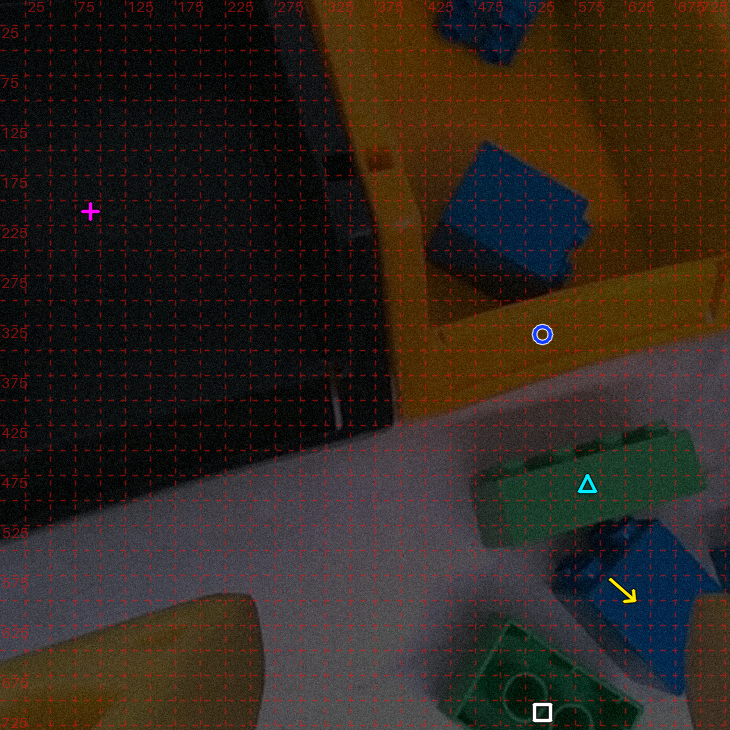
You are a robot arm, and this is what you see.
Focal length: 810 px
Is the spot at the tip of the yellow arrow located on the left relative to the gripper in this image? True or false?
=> false
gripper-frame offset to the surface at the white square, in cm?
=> right: 2.0 centimetres, then down: 11.9 centimetres, then forward: 8.5 centimetres
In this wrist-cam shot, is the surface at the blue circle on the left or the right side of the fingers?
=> right
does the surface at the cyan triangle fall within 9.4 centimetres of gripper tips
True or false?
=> false
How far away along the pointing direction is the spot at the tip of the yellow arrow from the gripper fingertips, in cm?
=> 10.3 centimetres
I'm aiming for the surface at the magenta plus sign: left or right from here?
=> left
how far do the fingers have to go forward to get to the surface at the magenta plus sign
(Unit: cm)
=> 17.0 centimetres
